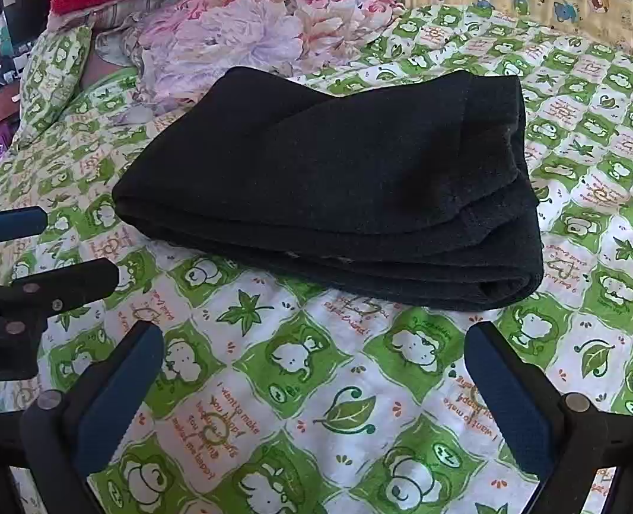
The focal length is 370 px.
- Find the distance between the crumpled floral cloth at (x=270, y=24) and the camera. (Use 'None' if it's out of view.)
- 424 mm.
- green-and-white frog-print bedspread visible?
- Yes.
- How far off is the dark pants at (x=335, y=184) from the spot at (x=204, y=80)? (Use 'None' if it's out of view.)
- 329 mm.
